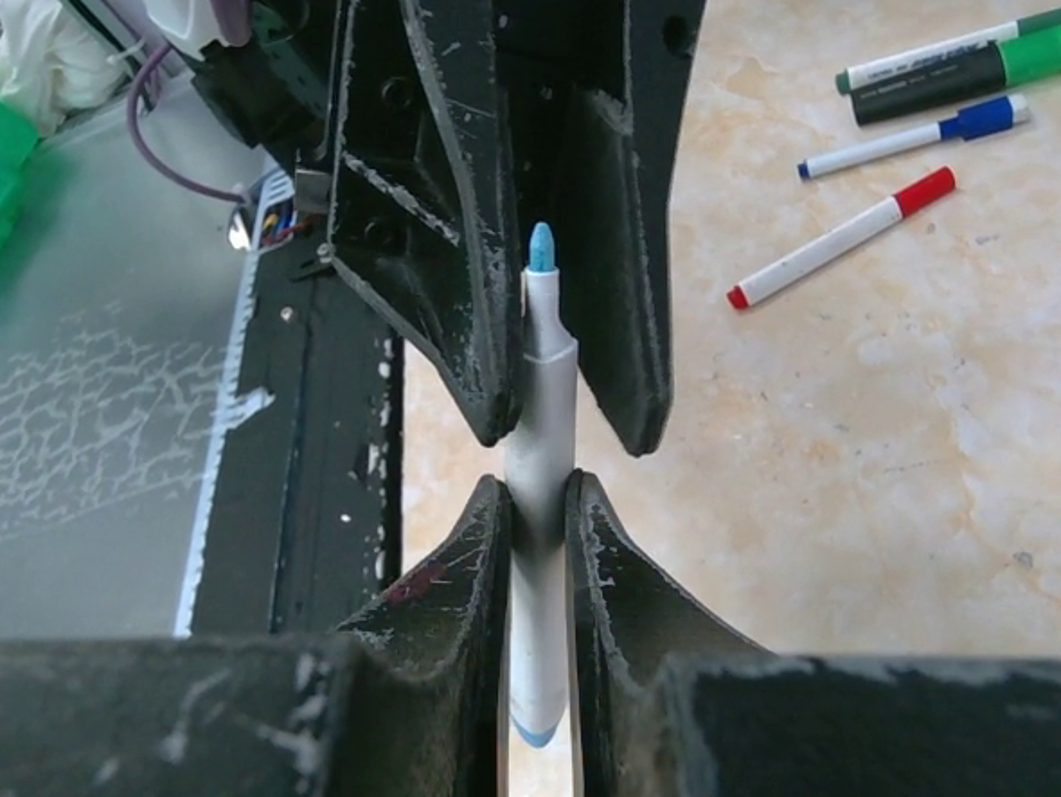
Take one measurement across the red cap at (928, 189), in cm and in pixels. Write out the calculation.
Actual size ≈ 3.0 cm
Edges: (899, 207), (953, 174)
Size in the image = √((953 - 899)² + (207 - 174)²) = 63 px
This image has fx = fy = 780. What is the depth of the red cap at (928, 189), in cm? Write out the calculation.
Depth = focal length · actual size / size in the image = 780 · 3.0 / 63 = 37.1 cm
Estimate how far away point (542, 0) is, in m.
0.163
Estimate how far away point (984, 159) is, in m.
0.383
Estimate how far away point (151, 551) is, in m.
0.451
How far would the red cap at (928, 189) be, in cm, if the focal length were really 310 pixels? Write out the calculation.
Depth = focal length · actual size / size in the image = 310 · 3.0 / 63 = 14.8 cm
